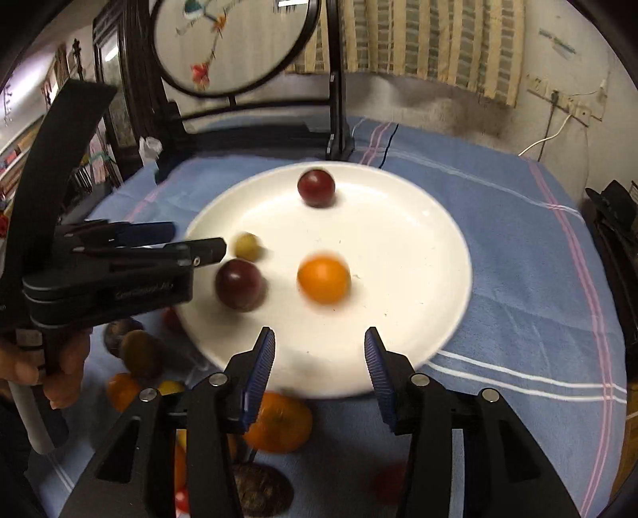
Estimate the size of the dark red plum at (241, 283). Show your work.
True size ≈ 3.9 cm
Endpoints: (231, 309), (250, 262)
Size in pixels = √((250 - 231)² + (309 - 262)²) = 51 px
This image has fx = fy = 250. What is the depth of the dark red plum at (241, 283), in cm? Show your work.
Distance from the camera = focal length · true size / size in pixels = 250 · 3.9 / 51 = 19.1 cm
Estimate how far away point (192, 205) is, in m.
0.306
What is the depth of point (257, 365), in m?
0.086
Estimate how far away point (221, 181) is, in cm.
34.0
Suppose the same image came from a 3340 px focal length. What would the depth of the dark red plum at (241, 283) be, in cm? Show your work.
Distance from the camera = focal length · true size / size in pixels = 3340 · 3.9 / 51 = 255.4 cm
